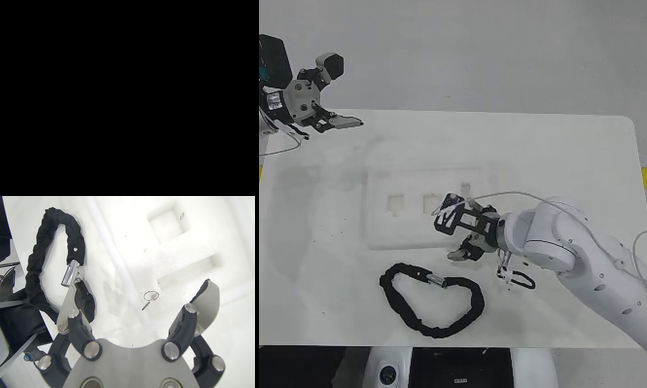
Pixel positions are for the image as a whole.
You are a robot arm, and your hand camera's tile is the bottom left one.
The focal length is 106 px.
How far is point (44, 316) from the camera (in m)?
0.238
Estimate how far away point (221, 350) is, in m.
0.195
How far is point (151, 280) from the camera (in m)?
0.167
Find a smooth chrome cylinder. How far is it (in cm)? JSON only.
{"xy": [69, 273], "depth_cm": 18.0}
